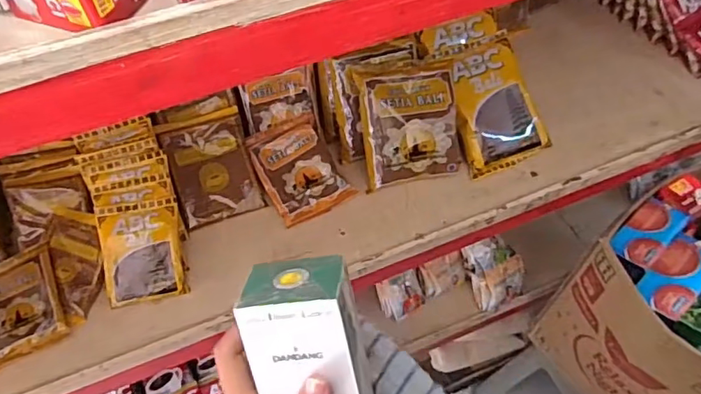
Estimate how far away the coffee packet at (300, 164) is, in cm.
72.4
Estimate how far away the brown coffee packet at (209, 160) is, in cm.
71.0
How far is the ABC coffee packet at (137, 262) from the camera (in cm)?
64.4
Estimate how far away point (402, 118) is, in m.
0.691
